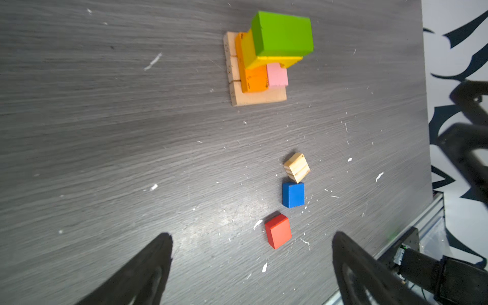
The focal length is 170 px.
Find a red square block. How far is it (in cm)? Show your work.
Position in the image: (278, 230)
Edges: (267, 238), (289, 223)
Size in pixels = √((289 − 267)² + (238 − 223)²) = 27 px
Actual size ≈ 3.4 cm
Depth = focal length × actual size ÷ size in pixels = 170 × 3.4 ÷ 27 = 21.4 cm
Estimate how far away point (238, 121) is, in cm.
21.4
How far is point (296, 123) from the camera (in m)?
0.26
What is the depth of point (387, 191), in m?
0.39
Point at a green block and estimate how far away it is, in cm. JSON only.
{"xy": [282, 33], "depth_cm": 15.3}
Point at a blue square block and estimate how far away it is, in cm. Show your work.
Position in the image: (293, 189)
Edges: (282, 195), (304, 194)
Size in pixels = √((304 − 282)² + (195 − 194)²) = 22 px
Actual size ≈ 3.3 cm
Depth = focal length × actual size ÷ size in pixels = 170 × 3.3 ÷ 22 = 25.5 cm
